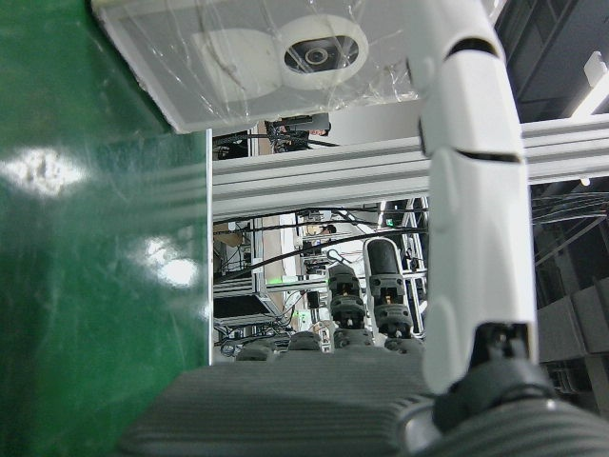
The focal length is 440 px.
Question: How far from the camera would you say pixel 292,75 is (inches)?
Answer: I'd estimate 8.6 in.

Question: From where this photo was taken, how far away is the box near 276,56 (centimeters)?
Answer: I'd say 20.7 cm.

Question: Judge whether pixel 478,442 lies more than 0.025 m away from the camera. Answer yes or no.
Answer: yes

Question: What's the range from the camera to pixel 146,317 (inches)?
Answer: Maybe 7.7 in.

